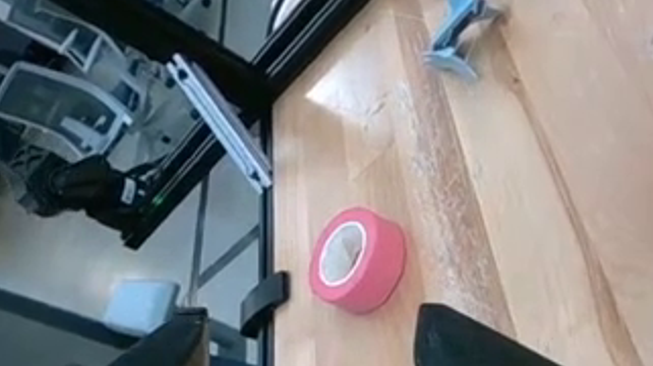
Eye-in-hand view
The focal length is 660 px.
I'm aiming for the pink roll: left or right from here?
Right
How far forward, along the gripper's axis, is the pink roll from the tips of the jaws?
26.9 cm
